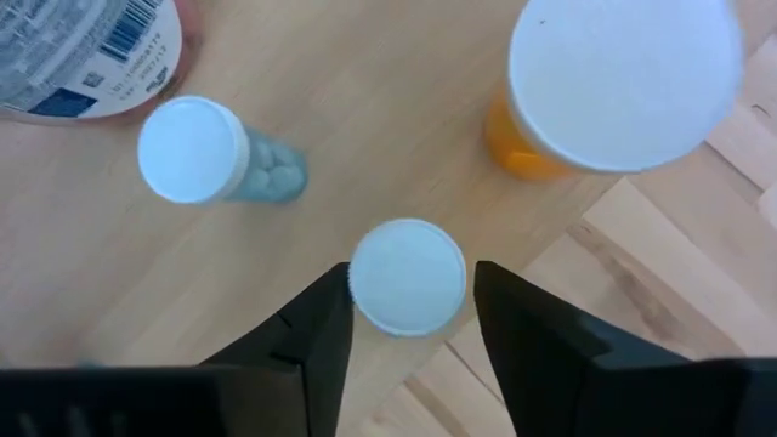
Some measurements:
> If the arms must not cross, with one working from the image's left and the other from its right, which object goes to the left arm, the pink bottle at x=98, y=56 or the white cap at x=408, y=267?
the pink bottle
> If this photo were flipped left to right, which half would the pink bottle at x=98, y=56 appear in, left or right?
right
